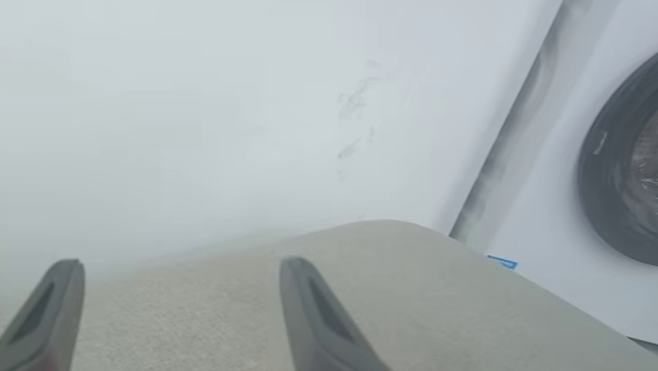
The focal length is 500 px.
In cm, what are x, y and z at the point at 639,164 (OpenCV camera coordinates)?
(68.6, -4.2, 131.0)

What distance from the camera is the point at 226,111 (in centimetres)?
65.2

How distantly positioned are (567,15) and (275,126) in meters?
0.739

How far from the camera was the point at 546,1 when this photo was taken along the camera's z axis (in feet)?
3.875

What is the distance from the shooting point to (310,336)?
0.083 meters

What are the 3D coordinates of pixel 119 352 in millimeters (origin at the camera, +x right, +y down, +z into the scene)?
(-148, 120, 329)

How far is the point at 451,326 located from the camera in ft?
1.652

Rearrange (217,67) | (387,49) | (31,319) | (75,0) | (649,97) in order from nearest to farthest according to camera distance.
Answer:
(31,319), (75,0), (217,67), (387,49), (649,97)

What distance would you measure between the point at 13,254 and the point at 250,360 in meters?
0.323

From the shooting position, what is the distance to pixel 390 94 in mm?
911

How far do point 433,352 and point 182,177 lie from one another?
36.9 cm

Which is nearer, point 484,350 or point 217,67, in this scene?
point 484,350

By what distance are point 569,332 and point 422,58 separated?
52.5 cm

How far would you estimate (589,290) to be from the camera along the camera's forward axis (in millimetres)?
1365

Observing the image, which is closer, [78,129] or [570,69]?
[78,129]

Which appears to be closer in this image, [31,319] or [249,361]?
[31,319]

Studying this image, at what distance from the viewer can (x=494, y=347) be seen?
0.494 meters

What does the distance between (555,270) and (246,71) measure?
3.294 feet

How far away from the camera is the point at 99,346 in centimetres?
32.9

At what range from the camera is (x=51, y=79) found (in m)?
0.461

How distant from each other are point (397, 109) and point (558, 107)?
412 mm

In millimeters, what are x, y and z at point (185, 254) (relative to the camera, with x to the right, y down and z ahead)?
(-203, 98, 696)

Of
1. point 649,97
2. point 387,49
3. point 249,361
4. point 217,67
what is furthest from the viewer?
point 649,97
